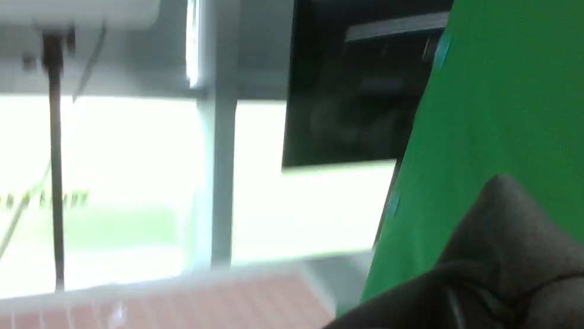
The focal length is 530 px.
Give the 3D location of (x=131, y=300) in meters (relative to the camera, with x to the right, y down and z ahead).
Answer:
(-0.269, 0.229, 0.902)

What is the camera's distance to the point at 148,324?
0.854 metres

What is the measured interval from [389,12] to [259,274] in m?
0.649

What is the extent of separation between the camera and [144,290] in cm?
93.1

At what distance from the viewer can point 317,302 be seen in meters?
0.978

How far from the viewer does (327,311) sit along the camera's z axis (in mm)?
954

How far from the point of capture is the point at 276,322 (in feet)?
2.968

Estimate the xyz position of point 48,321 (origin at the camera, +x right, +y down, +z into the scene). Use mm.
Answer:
(-379, 244, 840)

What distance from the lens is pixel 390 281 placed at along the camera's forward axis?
801 mm

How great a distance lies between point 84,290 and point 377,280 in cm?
49.8

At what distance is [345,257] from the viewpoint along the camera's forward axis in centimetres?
114.1

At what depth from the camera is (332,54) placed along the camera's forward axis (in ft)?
4.106

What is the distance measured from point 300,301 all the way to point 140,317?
28.1cm

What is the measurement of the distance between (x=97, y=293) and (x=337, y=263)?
0.467 metres

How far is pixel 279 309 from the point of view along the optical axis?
93.8 cm

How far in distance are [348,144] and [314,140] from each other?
9.0 centimetres

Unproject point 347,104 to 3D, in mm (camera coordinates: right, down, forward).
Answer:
(135, -147, 1310)
